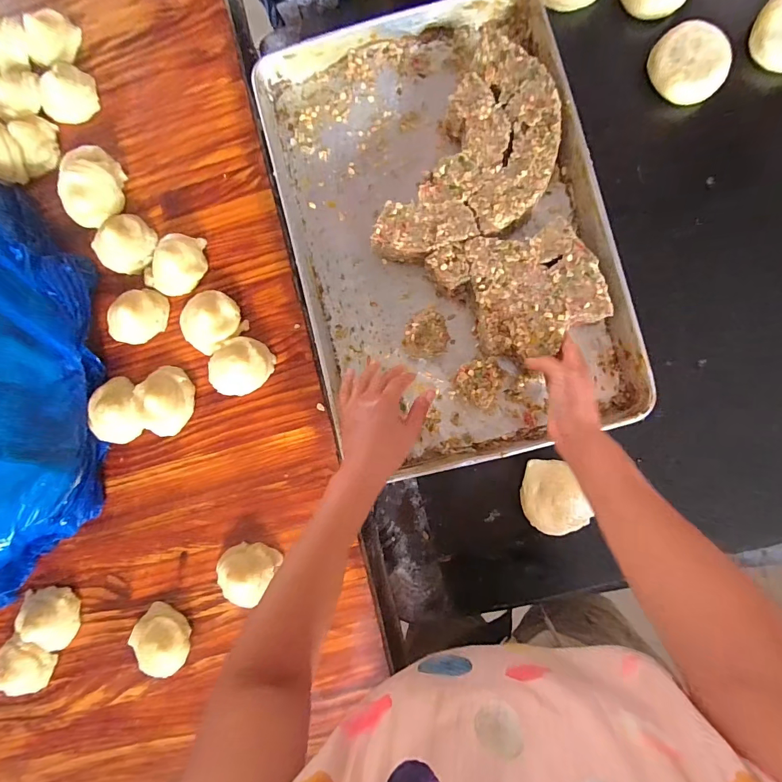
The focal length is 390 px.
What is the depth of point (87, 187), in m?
0.534
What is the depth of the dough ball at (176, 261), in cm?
53.9
